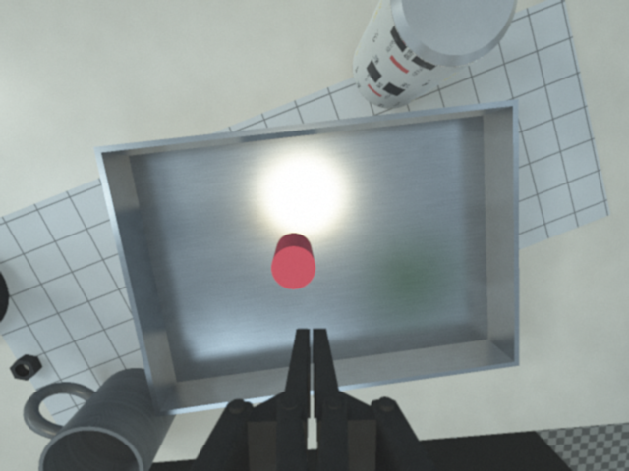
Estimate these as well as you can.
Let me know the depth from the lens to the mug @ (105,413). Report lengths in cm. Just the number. 26.0
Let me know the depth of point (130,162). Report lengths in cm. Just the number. 28.4
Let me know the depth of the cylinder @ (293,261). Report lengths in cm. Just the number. 24.5
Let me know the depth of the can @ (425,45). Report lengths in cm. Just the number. 16.9
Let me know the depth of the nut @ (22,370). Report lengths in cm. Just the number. 31.0
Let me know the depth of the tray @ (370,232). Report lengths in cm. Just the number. 30.6
